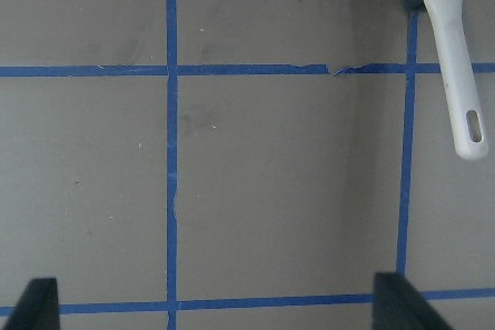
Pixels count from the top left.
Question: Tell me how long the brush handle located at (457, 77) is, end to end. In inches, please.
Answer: roughly 4.7 in

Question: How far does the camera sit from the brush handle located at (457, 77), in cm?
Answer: roughly 44.5 cm

